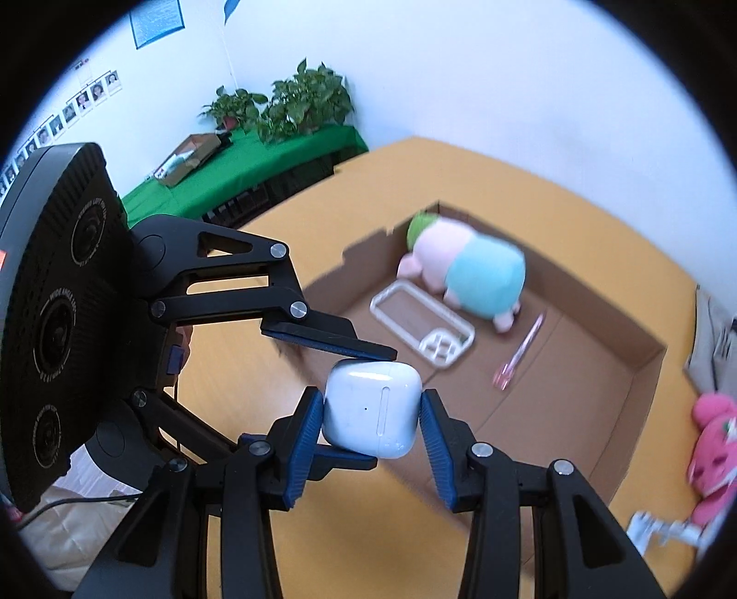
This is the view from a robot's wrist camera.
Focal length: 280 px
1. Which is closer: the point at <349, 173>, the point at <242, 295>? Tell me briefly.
The point at <242, 295> is nearer the lens.
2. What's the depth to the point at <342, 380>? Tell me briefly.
4.8 inches from the camera.
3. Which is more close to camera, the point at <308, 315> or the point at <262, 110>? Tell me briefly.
That's the point at <308, 315>.
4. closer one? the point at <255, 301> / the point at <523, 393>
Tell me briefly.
It's the point at <255, 301>.
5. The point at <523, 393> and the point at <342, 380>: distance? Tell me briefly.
About 11.7 inches, straight-line.
